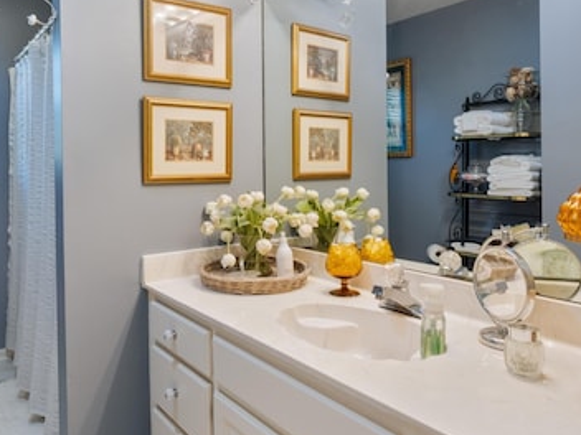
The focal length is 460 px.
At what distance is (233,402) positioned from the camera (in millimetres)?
1260

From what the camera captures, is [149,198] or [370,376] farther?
[149,198]

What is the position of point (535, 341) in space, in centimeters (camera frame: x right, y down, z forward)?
(46, 23, 97)

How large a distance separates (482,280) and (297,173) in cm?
91

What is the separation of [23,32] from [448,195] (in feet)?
8.95

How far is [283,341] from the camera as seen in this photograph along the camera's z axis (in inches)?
44.3

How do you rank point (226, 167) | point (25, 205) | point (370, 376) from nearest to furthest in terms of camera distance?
point (370, 376)
point (226, 167)
point (25, 205)

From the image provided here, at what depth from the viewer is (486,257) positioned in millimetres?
1132

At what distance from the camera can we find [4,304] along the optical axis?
2.75 metres

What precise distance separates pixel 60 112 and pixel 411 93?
1.16 meters

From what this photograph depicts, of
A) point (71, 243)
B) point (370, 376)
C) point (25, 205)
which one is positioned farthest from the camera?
point (25, 205)

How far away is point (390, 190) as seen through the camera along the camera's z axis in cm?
154

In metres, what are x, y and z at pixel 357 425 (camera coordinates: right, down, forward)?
(0.12, 0.38, 0.91)

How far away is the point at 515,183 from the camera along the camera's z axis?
1248 mm

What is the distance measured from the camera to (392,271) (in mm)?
1466

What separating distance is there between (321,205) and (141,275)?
0.73 metres

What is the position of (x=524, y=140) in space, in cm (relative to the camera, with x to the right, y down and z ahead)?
(58, -20, 121)

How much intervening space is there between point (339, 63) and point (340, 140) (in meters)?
0.29

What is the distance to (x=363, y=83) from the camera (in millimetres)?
1591

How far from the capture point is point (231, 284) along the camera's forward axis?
1.54 m

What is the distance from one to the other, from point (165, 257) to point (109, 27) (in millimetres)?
877

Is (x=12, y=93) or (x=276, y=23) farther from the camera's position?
(x=12, y=93)
